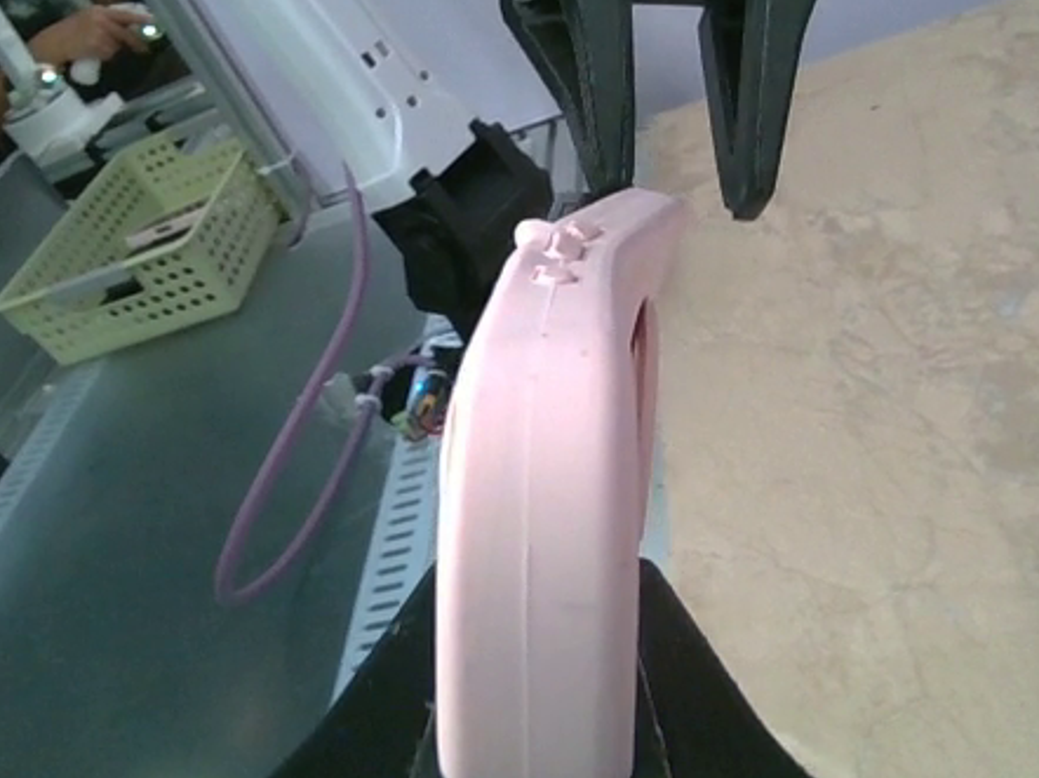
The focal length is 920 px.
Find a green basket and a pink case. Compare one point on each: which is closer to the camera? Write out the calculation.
Green basket: at (88, 297), depth: about 78.0 cm
Pink case: at (548, 443), depth: about 6.5 cm
Depths: 6.5 < 78.0
Closer to the camera: pink case
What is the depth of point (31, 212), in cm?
103.7
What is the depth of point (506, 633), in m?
0.060
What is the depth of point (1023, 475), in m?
0.386
